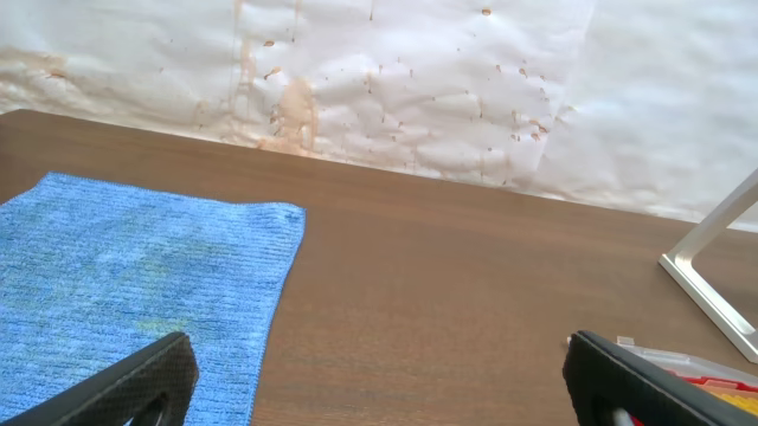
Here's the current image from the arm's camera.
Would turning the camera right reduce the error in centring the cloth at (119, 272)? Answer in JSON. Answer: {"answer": "no"}
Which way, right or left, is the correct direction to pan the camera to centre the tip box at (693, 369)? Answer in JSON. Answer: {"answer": "right"}
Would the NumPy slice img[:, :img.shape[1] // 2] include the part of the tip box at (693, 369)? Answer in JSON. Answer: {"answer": "no"}
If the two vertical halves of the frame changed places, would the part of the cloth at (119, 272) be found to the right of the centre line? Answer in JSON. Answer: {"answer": "yes"}
